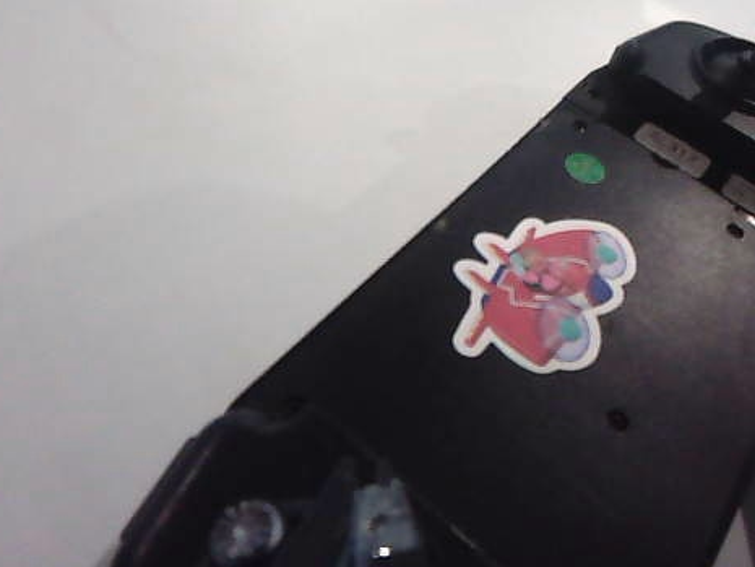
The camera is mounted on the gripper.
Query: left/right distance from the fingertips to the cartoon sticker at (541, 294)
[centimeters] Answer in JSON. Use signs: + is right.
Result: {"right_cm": 3.1}
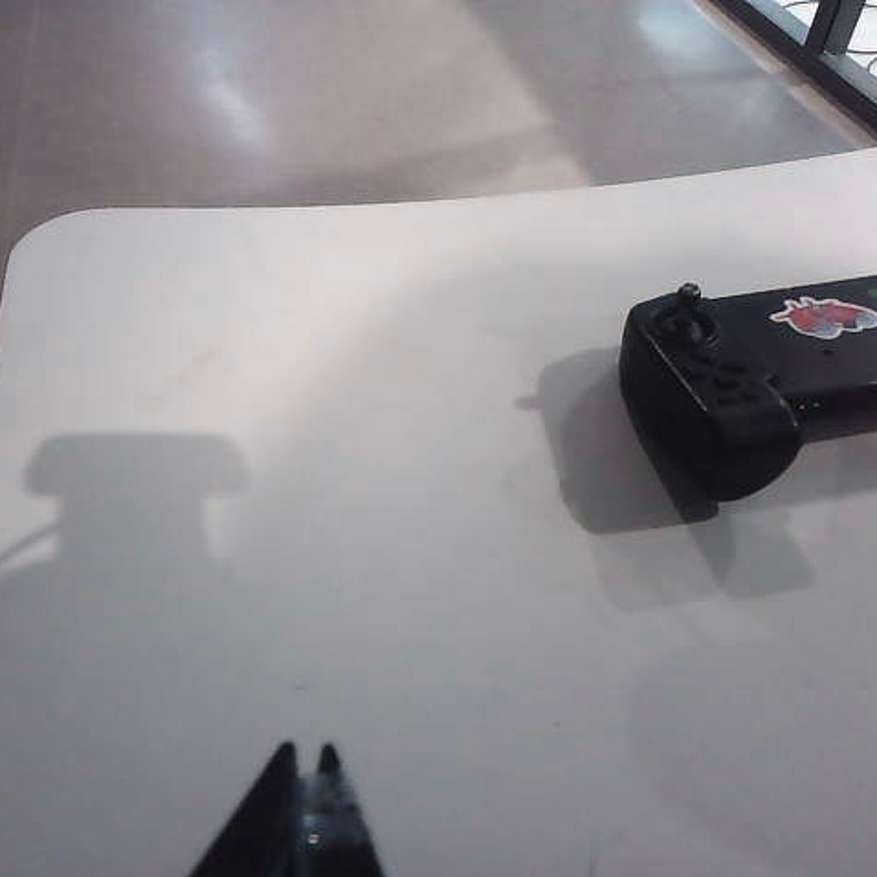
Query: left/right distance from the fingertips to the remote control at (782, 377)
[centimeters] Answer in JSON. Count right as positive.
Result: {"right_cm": 18.3}
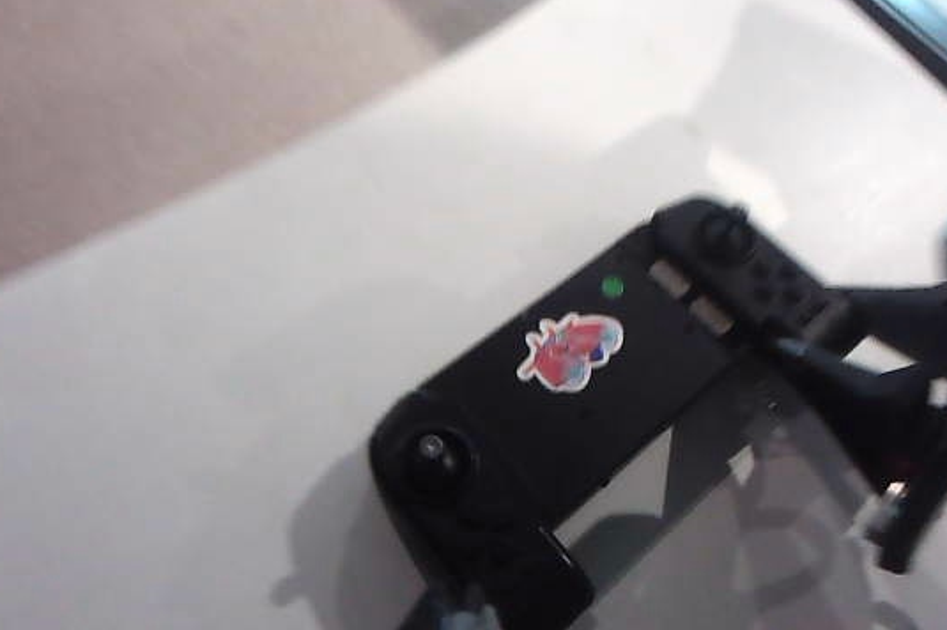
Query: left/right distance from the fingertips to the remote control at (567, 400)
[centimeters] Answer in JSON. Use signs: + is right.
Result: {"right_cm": 2.4}
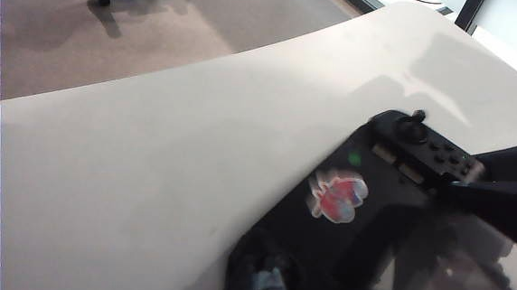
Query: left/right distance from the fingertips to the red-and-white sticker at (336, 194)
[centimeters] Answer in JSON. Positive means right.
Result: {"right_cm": 3.8}
